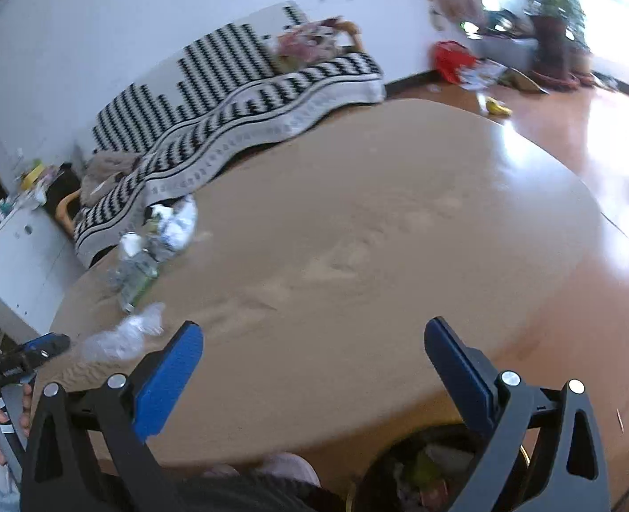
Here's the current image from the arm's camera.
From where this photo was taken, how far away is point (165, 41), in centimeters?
Approx. 105.7 centimeters
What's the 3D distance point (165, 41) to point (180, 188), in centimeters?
Approx. 106.8 centimeters
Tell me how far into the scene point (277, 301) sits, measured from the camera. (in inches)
Approx. 10.6 inches
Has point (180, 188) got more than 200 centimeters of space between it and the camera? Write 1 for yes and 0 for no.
0
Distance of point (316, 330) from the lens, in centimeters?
Approx. 23.1 centimeters
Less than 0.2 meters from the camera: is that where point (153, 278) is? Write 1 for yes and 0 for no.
0
